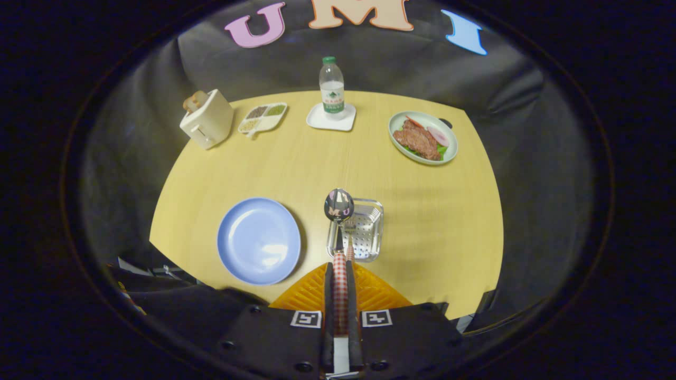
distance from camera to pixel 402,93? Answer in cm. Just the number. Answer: 53.7
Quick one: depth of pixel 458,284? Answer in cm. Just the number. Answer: 26.2
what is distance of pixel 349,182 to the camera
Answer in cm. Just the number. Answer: 38.0
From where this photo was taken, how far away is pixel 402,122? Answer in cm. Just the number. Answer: 43.5
